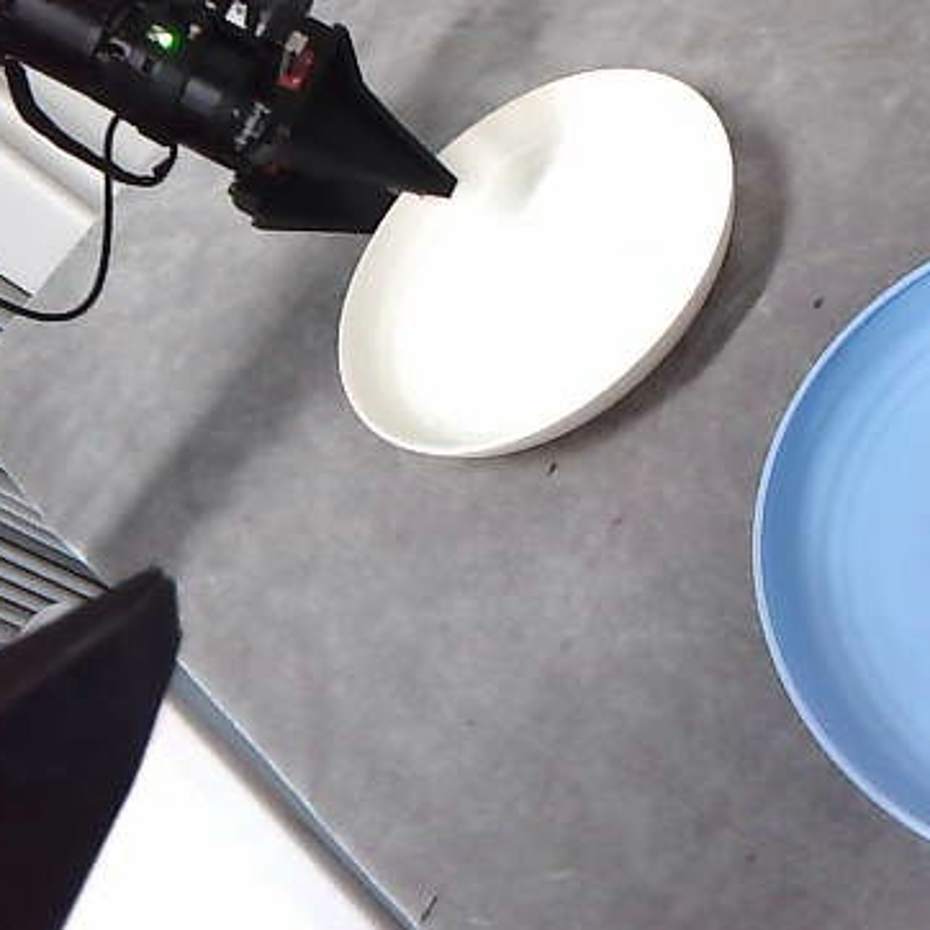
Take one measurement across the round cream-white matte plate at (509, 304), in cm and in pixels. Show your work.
Actual span ≈ 19.5 cm
Edge pixels: (375, 432), (706, 101)
Apparent span = √((706 - 375)² + (432 - 101)²) = 468 px
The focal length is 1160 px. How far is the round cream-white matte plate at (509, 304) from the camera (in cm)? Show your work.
Distance from the camera = focal length · actual span / apparent span = 1160 · 19.5 / 468 = 48.3 cm
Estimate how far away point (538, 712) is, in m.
0.397
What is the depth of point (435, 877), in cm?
38.4
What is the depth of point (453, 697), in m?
0.419
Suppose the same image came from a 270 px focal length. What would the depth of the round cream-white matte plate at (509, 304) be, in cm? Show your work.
Distance from the camera = focal length · actual span / apparent span = 270 · 19.5 / 468 = 11.2 cm
